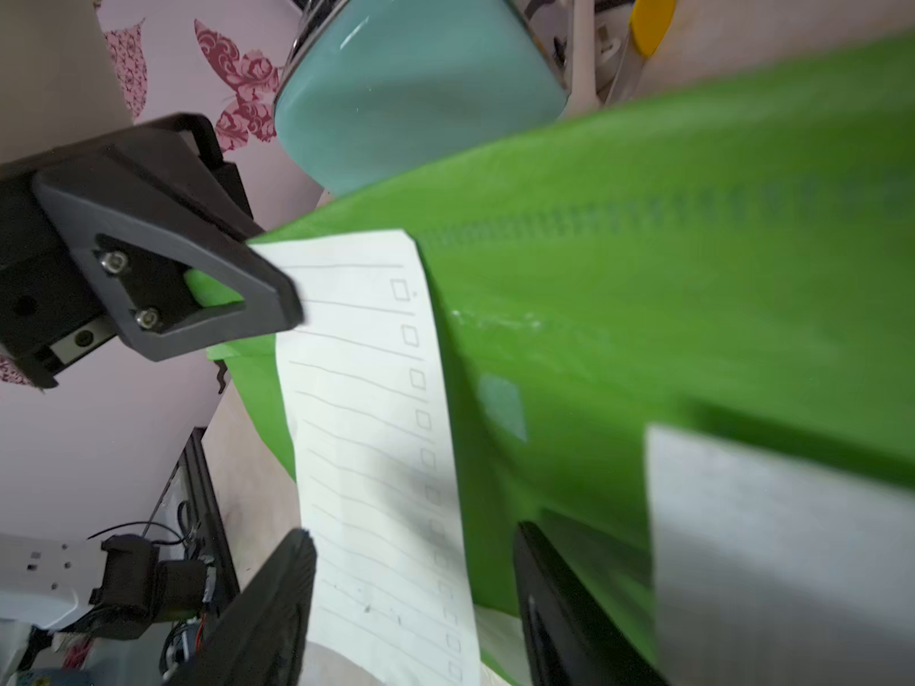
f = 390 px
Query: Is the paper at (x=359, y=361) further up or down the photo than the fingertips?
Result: In the photo, the paper at (x=359, y=361) appears further up.
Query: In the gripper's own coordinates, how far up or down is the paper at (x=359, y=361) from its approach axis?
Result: The paper at (x=359, y=361) is 36 millimeters up.
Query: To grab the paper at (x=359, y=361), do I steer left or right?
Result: Left, that's it.
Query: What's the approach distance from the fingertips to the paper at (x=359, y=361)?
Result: 26 millimeters more.
